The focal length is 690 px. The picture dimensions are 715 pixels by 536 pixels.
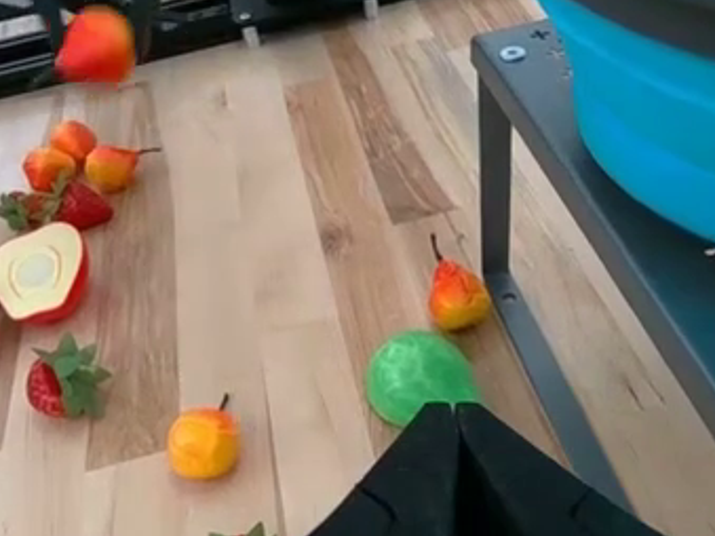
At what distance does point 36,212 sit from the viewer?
0.451 m

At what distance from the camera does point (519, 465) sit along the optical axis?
79mm

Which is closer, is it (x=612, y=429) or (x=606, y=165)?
(x=606, y=165)

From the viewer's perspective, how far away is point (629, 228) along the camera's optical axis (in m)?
0.182

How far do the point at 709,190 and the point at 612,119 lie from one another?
1.15 inches

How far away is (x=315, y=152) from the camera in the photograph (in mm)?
482

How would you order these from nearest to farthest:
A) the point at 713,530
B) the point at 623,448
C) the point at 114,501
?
1. the point at 713,530
2. the point at 623,448
3. the point at 114,501

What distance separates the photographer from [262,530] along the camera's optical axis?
259mm

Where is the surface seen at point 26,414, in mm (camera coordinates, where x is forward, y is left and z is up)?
(355, 169, -76)

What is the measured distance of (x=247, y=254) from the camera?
1.365 ft

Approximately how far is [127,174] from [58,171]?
0.046 m

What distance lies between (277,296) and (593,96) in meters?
0.249

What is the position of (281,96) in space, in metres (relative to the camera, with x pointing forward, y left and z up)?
(0.543, 0.057, 0.132)

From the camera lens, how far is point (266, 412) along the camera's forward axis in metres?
0.331

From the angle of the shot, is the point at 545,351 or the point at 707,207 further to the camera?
the point at 545,351

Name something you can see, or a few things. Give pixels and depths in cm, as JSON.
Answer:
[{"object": "round green fruit", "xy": [422, 376], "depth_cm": 30.7}]

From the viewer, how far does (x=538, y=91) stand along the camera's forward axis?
239 mm

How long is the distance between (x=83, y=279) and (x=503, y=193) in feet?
0.797
